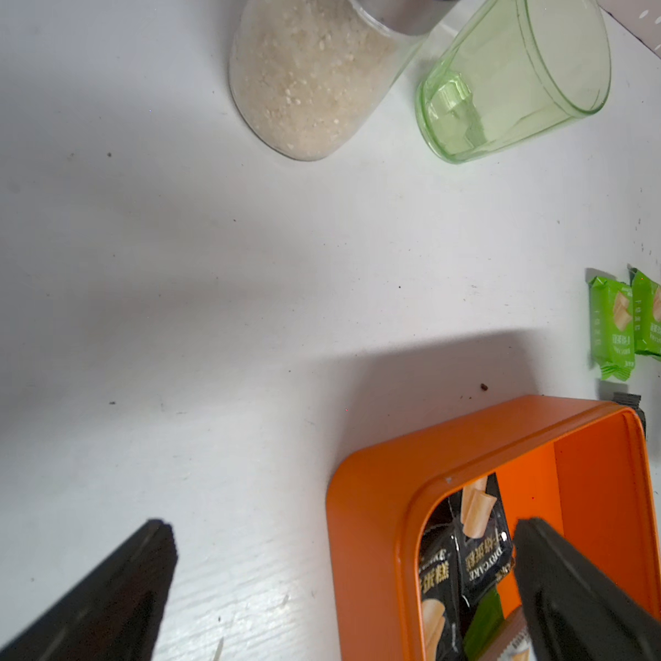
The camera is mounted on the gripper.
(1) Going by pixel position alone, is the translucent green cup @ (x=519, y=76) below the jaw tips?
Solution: No.
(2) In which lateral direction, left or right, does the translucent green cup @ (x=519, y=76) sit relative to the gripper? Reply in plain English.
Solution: Relative to the end effector, the translucent green cup @ (x=519, y=76) falls on the right.
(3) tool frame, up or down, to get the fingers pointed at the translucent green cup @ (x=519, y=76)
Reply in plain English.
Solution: In the gripper's own frame, pointing straight at the translucent green cup @ (x=519, y=76) requires the gripper to move up.
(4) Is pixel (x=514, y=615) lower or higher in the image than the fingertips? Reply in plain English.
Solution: In the image, pixel (x=514, y=615) appears lower than the fingertips.
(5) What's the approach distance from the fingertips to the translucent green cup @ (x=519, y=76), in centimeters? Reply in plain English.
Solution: The translucent green cup @ (x=519, y=76) lies ahead of the gripper tips, along the gripper axis, by 13.4 centimeters.
